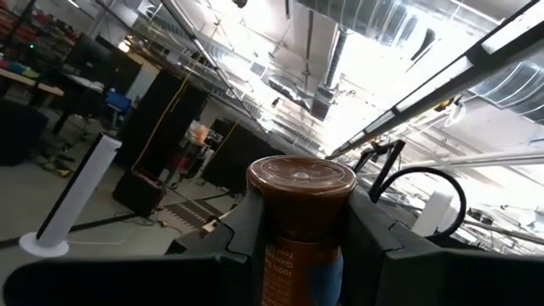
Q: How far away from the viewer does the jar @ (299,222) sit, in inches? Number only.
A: 3.6
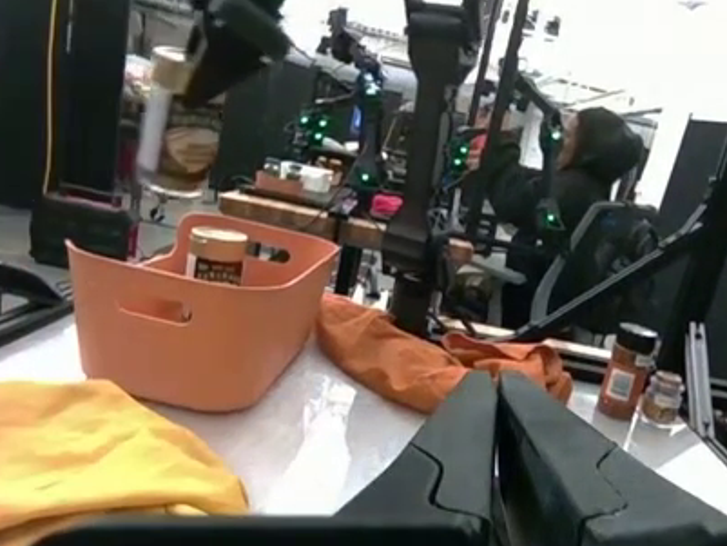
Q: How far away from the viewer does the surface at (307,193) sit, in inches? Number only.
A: 83.2
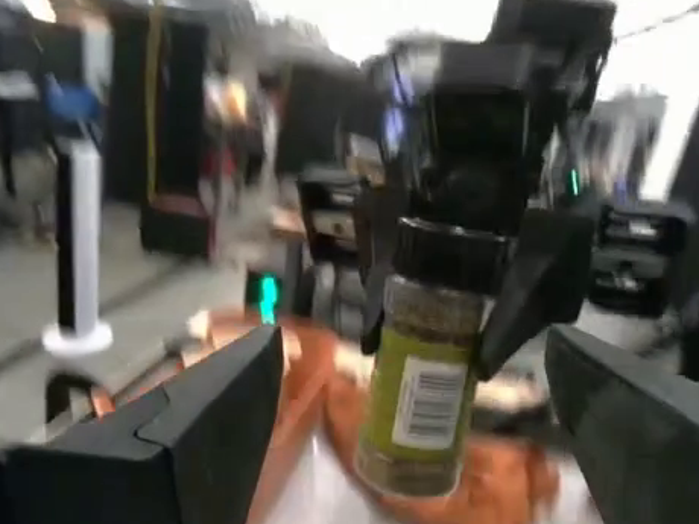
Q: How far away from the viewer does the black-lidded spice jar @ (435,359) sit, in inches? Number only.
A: 7.0
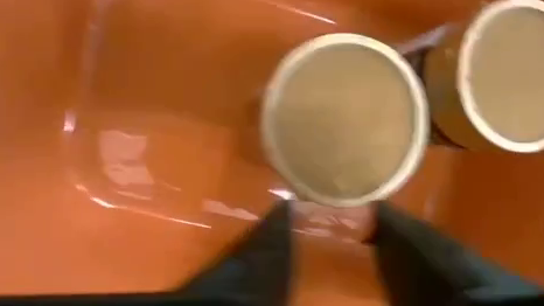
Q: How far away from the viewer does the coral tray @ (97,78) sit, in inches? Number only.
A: 8.6
